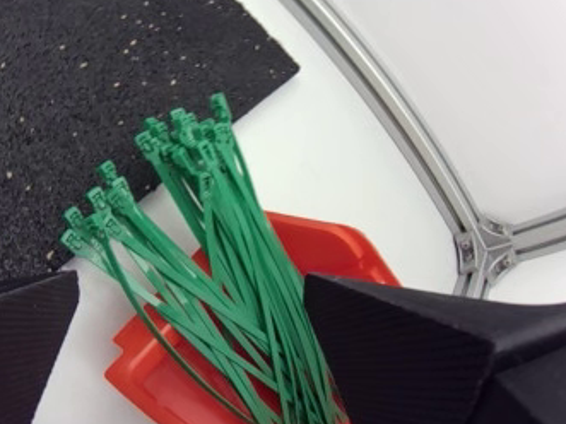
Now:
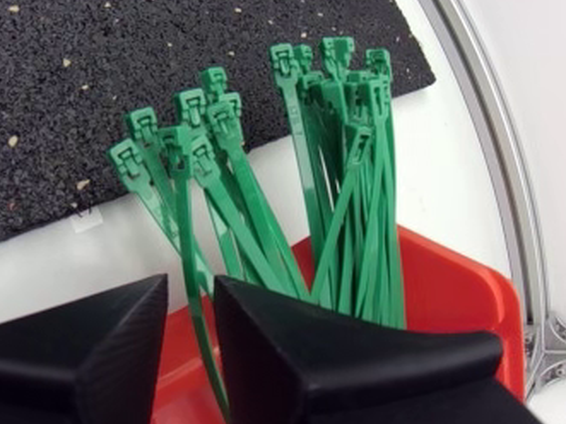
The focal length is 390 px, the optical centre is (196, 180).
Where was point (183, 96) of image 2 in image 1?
[90, 193]
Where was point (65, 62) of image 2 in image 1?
[8, 174]
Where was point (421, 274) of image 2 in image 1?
[293, 241]
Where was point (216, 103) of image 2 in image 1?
[111, 189]
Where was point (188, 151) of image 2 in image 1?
[103, 226]
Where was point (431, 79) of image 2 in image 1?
[296, 68]
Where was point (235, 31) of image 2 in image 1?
[118, 103]
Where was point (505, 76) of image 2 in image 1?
[370, 34]
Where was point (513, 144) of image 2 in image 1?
[392, 90]
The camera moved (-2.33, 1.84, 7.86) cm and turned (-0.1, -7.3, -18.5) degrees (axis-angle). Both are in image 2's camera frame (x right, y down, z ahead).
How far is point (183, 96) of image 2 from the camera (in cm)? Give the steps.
Match in image 1: (90, 193)
Lens distortion: small
Corrected for the turn = (90, 193) rotated by (0.1, 7.3, 18.5) degrees = (142, 166)
Parallax in y = 166 − 96 = 70 px
Pixels from centre = 166 − 180 = -14 px
Depth = (focal length × move down − pixels from centre × move ahead) / parallax = (390 × 1.84 − (-14) × 7.86) / 70 = (717.6 − (-110.04)) / 70 = 827.64 / 70 = 11.8 cm
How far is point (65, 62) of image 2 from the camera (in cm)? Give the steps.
Match in image 1: (8, 174)
Lens distortion: too large to triangulate
Depth by eye ≈ 17.7 cm
